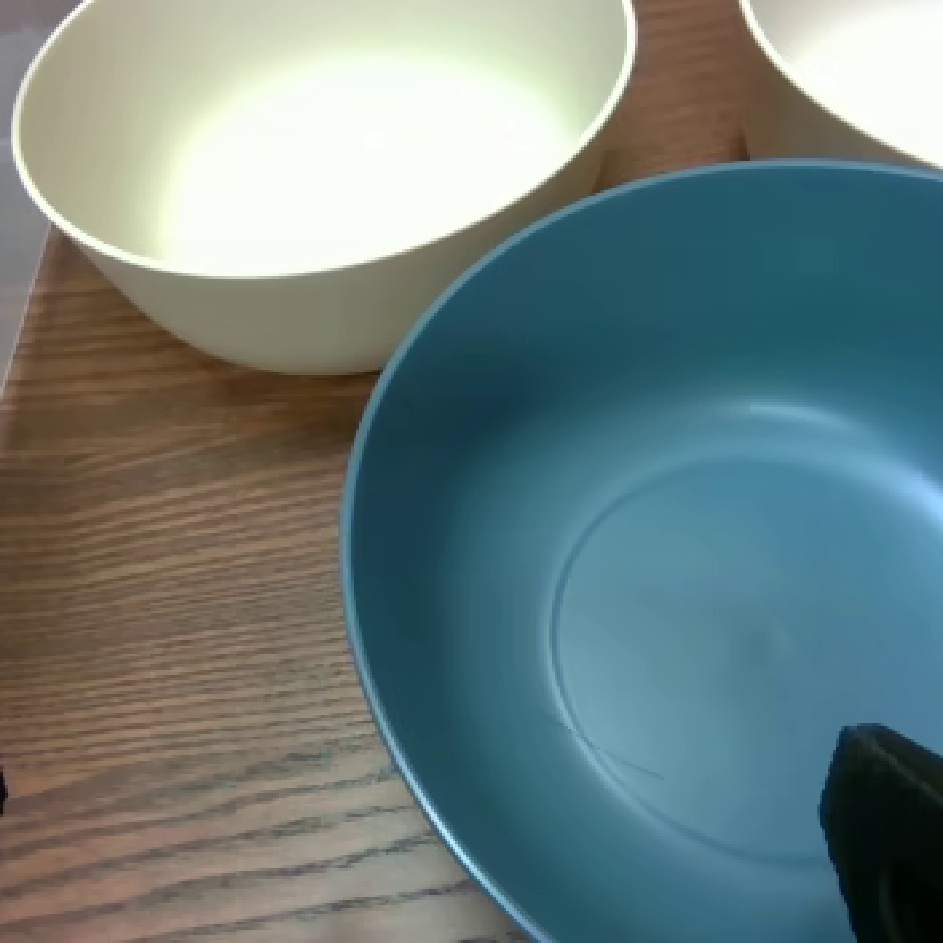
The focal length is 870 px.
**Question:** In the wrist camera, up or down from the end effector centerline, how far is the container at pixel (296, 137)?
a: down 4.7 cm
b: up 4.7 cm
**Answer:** b: up 4.7 cm

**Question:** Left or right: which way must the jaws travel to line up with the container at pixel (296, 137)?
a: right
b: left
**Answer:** b: left

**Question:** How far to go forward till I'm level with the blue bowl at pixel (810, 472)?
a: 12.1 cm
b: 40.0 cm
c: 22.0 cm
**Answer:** a: 12.1 cm

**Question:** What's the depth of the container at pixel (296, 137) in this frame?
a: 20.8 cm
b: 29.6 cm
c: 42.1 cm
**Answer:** b: 29.6 cm

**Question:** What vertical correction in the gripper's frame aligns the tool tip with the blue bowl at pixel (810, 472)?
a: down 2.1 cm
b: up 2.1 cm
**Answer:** a: down 2.1 cm

